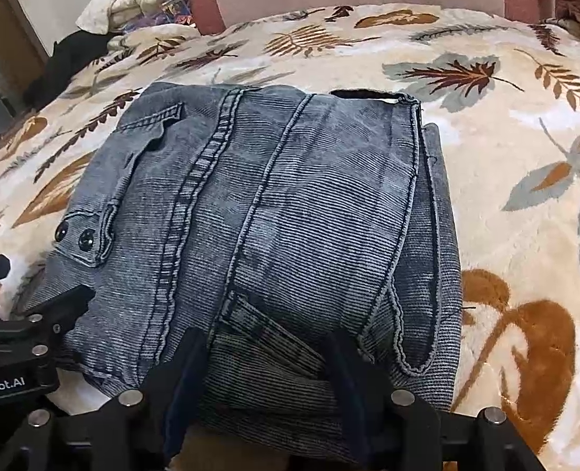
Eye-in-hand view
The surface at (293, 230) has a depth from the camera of 0.133 metres.
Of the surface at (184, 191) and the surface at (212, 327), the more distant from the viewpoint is the surface at (184, 191).
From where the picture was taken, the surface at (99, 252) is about 0.148 metres away.
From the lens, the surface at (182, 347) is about 0.097 metres away.
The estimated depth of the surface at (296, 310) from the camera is 0.120 metres.
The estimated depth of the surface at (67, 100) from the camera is 0.507 metres.
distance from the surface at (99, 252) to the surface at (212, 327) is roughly 0.079 metres
